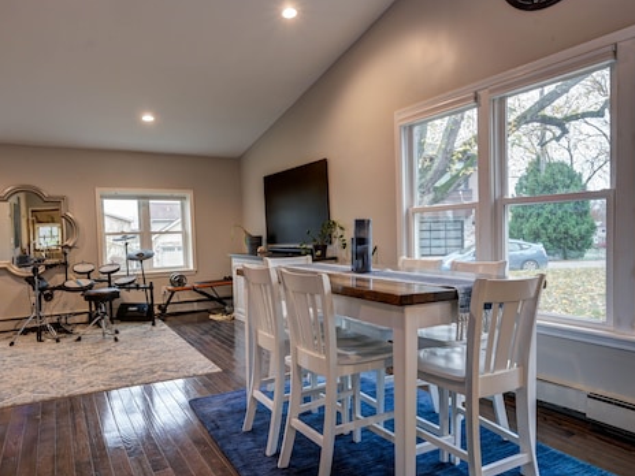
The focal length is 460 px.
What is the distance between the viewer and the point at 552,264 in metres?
3.02

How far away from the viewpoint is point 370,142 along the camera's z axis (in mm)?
4424

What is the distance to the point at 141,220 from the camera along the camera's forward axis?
684cm

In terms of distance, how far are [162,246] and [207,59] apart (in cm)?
340

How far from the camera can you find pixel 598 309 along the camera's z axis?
9.03 ft

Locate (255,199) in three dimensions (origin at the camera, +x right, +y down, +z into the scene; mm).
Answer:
(-943, -589, 6979)

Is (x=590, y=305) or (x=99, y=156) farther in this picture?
(x=99, y=156)

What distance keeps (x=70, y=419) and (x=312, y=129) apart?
371 centimetres

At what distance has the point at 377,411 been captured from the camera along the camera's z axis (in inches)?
108

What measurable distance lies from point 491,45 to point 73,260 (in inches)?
226

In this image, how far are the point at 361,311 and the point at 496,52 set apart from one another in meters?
2.24

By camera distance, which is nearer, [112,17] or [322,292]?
[322,292]

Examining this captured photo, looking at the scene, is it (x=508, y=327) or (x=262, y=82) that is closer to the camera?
(x=508, y=327)

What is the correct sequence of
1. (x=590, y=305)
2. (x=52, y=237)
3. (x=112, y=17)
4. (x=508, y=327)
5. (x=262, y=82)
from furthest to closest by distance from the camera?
1. (x=52, y=237)
2. (x=262, y=82)
3. (x=112, y=17)
4. (x=590, y=305)
5. (x=508, y=327)

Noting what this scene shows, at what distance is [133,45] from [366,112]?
2.19 meters

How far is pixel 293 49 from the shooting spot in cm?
452

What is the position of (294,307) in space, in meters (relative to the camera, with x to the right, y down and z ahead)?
(-0.11, 0.33, 2.21)

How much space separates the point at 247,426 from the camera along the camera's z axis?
108 inches

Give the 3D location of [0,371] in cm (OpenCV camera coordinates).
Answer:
(-282, 119, 408)

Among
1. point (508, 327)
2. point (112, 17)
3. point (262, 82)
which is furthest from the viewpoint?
point (262, 82)

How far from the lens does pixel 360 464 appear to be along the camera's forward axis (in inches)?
91.2

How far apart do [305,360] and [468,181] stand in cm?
211

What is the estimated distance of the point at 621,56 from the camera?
2.52 metres
